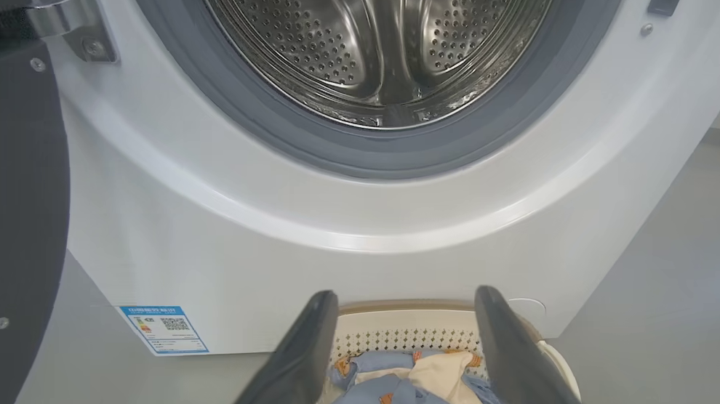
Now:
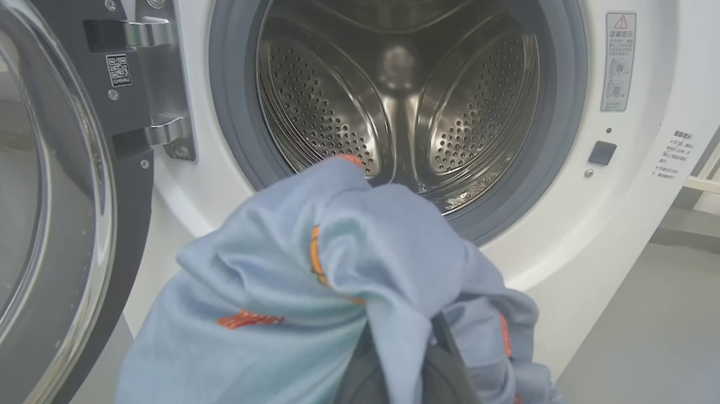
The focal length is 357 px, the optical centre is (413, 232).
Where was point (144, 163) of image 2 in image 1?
[36, 63]
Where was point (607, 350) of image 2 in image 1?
[632, 258]
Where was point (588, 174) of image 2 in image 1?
[645, 31]
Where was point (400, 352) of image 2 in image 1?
moved
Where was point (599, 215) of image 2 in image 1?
[657, 89]
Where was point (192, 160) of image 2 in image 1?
[112, 60]
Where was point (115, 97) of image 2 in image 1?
out of view
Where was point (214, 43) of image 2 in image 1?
out of view
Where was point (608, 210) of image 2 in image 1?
[669, 80]
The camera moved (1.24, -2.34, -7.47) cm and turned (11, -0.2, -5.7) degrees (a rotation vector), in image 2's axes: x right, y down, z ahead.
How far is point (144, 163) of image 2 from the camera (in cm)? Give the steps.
In image 1: (36, 63)
Lens distortion: too large to triangulate
Depth by eye ≈ 27.4 cm
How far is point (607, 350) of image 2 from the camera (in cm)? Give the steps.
In image 1: (632, 258)
Lens distortion: small
With the camera's turn undone = (632, 258) rotated by (-11, 0.2, 5.7) degrees = (635, 352)
Parallax in x = 635 - 607 = 28 px
Pixels from centre = 635 - 413 = 222 px
Depth = (focal length × move right - pixels from centre × move ahead) / parallax = (357 × 1.24 - 222 × (-7.47)) / 28 = (442.68 - (-1658.34)) / 28 = 2101.02 / 28 = 75.0 cm
